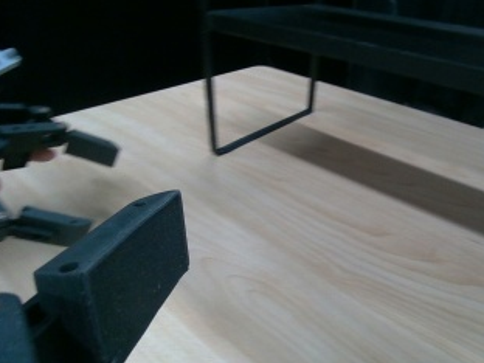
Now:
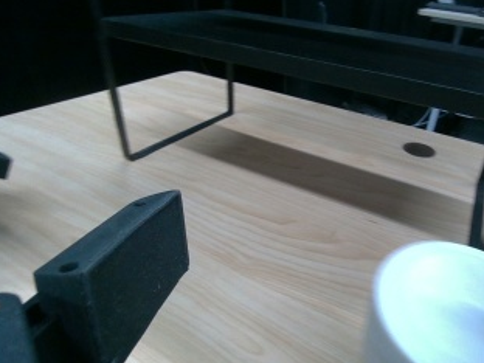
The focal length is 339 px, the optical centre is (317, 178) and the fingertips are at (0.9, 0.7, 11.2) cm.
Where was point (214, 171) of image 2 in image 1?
[300, 172]
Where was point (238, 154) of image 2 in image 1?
[321, 155]
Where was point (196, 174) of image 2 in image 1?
[282, 174]
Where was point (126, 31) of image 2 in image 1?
[229, 25]
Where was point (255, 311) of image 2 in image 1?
[358, 333]
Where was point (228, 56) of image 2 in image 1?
[339, 52]
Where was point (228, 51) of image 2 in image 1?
[339, 47]
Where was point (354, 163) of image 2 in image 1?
[446, 173]
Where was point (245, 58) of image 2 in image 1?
[357, 54]
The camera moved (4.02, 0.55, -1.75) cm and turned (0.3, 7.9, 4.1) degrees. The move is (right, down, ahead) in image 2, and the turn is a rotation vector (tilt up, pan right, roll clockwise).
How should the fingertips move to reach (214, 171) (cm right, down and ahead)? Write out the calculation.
Match in image 1: (300, 172)
Lens distortion: small
With the camera's turn undone = (300, 172) rotated by (-0.3, -7.9, -4.1) degrees = (252, 177)
Shift in x = 252 - 214 = 38 px
Pixels from centre = 252 - 317 = -65 px
Depth = (focal length * move right - pixels from centre * move ahead) / shift = (339 * 4.02 - (-65) * (-1.75)) / 38 = (1362.78 - 113.75) / 38 = 1249.03 / 38 = 32.9 cm
Right of the camera = (x - centre x) * depth / focal length = (214 - 317) * 32.9 / 339 = -10.0 cm
Down from the camera = (y - centre y) * depth / focal length = (171 - 178) * 32.9 / 339 = -0.7 cm
Offset = (right, down, depth) - fingertips = (-10.0, -0.7, 32.9) - (0.9, 0.7, 11.2) = (-10.9, -1.4, 21.7) cm
Would the fingertips close on that exact spot? no
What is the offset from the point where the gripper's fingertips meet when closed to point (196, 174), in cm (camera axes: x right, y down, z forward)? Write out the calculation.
Match in image 1: (282, 174)
Lens distortion: small
With the camera's turn undone = (282, 174) rotated by (-0.3, -7.9, -4.1) degrees = (234, 180)
Shift in x = 234 - 196 = 38 px
Pixels from centre = 234 - 317 = -83 px
Depth = (focal length * move right - pixels from centre * move ahead) / shift = (339 * 4.02 - (-83) * (-1.75)) / 38 = (1362.78 - 145.25) / 38 = 1217.53 / 38 = 32.0 cm
Right of the camera = (x - centre x) * depth / focal length = (196 - 317) * 32.0 / 339 = -11.4 cm
Down from the camera = (y - centre y) * depth / focal length = (174 - 178) * 32.0 / 339 = -0.4 cm
Offset = (right, down, depth) - fingertips = (-11.4, -0.4, 32.0) - (0.9, 0.7, 11.2) = (-12.3, -1.1, 20.8) cm
Would the fingertips close on that exact spot? no
